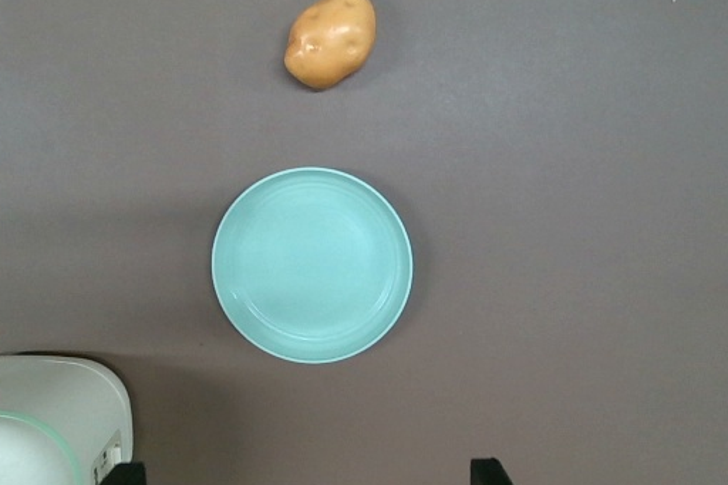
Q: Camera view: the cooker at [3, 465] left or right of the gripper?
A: Going by the photo, left.
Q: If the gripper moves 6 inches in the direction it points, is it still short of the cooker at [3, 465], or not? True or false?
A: true
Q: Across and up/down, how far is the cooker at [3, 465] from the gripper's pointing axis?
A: Move 10.2 inches left and 5.3 inches down.
